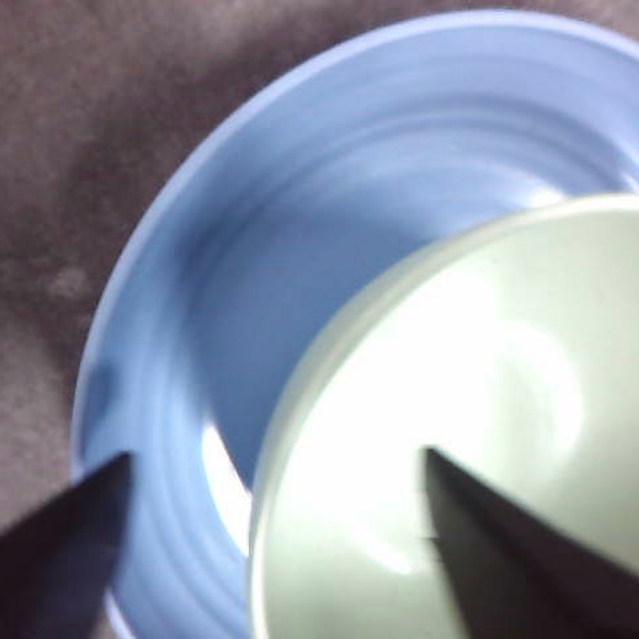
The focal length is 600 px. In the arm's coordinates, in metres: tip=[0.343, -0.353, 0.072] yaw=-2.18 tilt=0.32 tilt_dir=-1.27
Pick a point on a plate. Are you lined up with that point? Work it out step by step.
Plate: pixel (245, 294)
Spot straight below the gripper: (255, 416)
Gap right in the image ~ -0.002 m
Gap up in the image ~ 0.033 m
Image right, in the arm's axes = (cos(yaw), sin(yaw)) = (cos(-2.18), sin(-2.18)) = (-0.572, -0.820)
Image up, in the arm's axes = (-sin(yaw), cos(yaw)) = (0.820, -0.572)
Move = gap right * image right + gap up * image up = -0.002 * (-0.572, -0.820) + 0.033 * (0.820, -0.572) = (0.028, -0.017) m
New position = tip + move = (0.343, -0.353) + (0.028, -0.017) = (0.371, -0.370) m
Distance to move = sqrt(0.028**2 + (-0.017)**2) = 0.033 m
Lined up (within 0.02 m)? 0.033 >= 0.02, so no
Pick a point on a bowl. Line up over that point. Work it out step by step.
Bowl: pixel (510, 441)
Spot straight below the gripper: (255, 416)
Gap right in the image ~ 0.075 m
Gap up in the image ~ -0.011 m
Image right, in the arm's axes = (cos(yaw), sin(yaw)) = (cos(-2.18), sin(-2.18)) = (-0.572, -0.820)
Image up, in the arm's axes = (-sin(yaw), cos(yaw)) = (0.820, -0.572)
Move = gap right * image right + gap up * image up = 0.075 * (-0.572, -0.820) + (-0.011) * (0.820, -0.572) = (-0.052, -0.055) m
New position = tip + move = (0.343, -0.353) + (-0.052, -0.055) = (0.291, -0.408) m
Distance to move = sqrt((-0.052)**2 + (-0.055)**2) = 0.076 m
Already lined up (within 0.02 m)? 0.076 >= 0.02, so no
